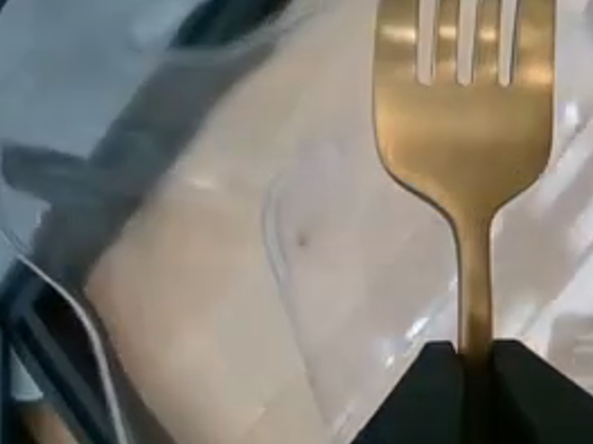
**Question:** the camera and the gold fork at column 467, row 34 more than 20 cm apart? True or false?
**Answer:** false

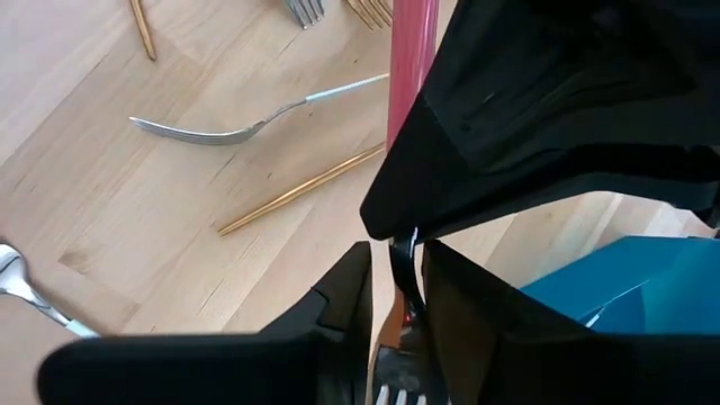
**Question:** the camera and the surface at column 569, row 254 more than 70 cm apart? True or false?
**Answer:** false

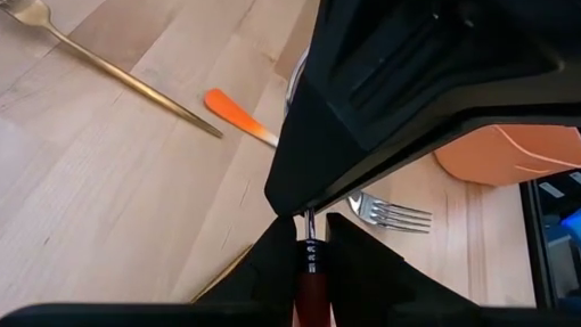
**Question:** the camera and the gold fork at column 89, row 51 more than 20 cm apart? True or false?
**Answer:** true

